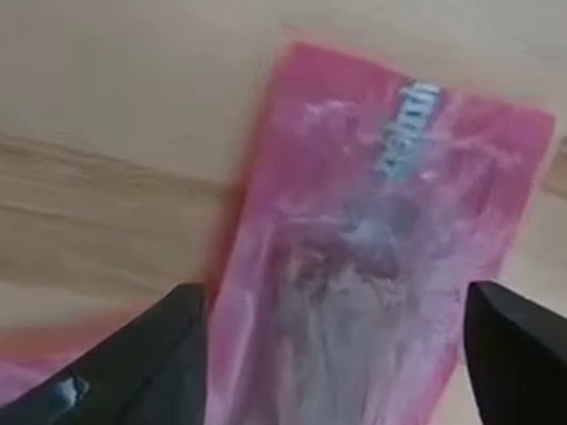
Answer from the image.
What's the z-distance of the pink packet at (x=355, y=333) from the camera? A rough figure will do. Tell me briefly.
Looks like 14 cm.
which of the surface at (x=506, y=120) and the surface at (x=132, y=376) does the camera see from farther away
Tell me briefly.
I think the surface at (x=506, y=120).
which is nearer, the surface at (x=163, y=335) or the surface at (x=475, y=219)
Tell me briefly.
The surface at (x=163, y=335) is nearer.
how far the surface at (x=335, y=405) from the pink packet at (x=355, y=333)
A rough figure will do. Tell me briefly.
The distance is about 2 cm.
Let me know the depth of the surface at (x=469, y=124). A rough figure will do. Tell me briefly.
It's 12 cm away.
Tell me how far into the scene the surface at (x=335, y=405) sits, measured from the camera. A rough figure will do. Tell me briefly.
I'd estimate 14 cm.
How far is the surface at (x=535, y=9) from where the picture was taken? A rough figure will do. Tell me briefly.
Close to 12 cm.
